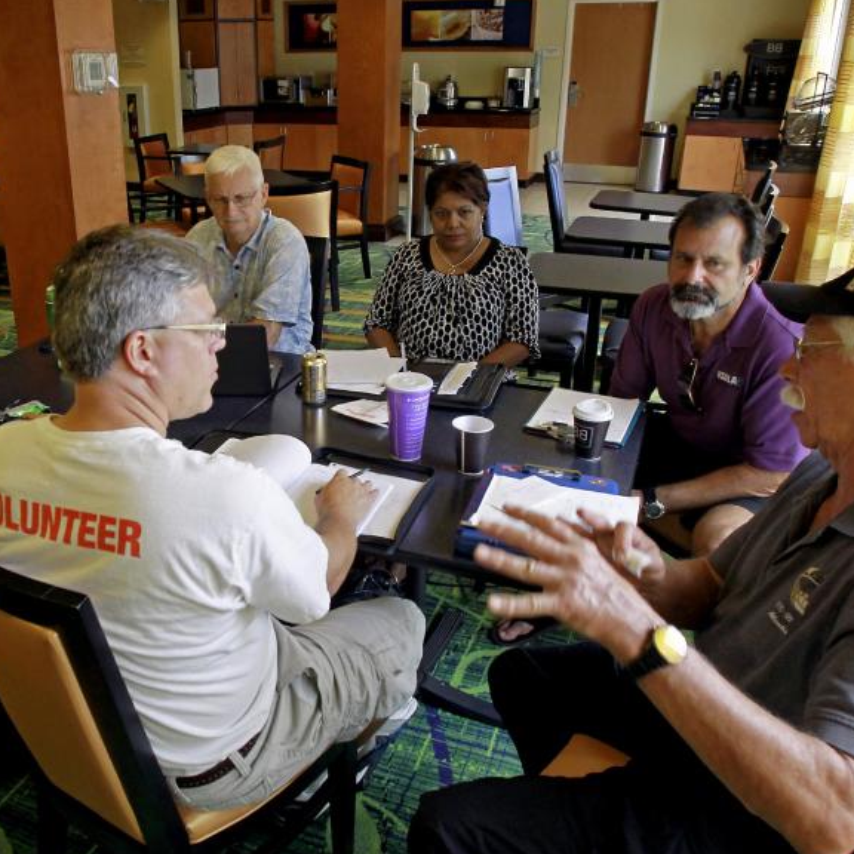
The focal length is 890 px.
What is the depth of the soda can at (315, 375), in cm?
231.1
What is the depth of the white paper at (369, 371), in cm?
250.4
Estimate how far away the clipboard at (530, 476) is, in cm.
183.0
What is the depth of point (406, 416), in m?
1.955
